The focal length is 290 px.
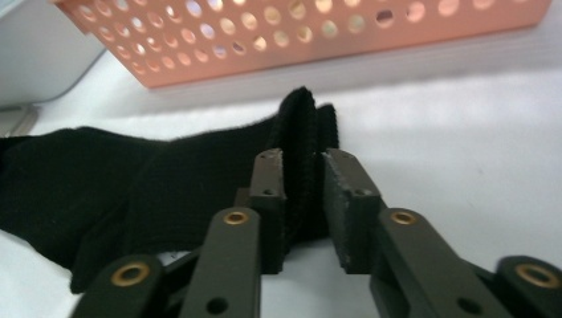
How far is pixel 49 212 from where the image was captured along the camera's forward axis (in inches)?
6.87

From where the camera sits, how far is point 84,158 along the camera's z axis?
197 millimetres

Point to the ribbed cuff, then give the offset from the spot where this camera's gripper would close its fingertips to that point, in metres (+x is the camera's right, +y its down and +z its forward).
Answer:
(301, 145), offset (0.000, -0.012, 0.008)

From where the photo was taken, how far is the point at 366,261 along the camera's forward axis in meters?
0.076

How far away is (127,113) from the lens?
0.234 metres

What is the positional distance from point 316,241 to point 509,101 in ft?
0.350

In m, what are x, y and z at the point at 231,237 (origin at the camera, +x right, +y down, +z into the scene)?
(-0.011, 0.017, 0.063)

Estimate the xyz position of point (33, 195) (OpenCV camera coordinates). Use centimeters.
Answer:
(-16.3, 2.4, 18.9)

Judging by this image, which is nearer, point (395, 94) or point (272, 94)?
point (395, 94)

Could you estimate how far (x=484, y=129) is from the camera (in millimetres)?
121

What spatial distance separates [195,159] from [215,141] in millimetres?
14

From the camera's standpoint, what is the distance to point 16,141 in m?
0.231

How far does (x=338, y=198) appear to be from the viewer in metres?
0.081

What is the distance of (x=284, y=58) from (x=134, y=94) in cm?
14.3

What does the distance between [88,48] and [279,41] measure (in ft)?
0.842

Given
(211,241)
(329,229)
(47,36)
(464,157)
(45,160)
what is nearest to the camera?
(211,241)

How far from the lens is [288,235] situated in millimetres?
97

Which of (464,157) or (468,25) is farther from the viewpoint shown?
(468,25)
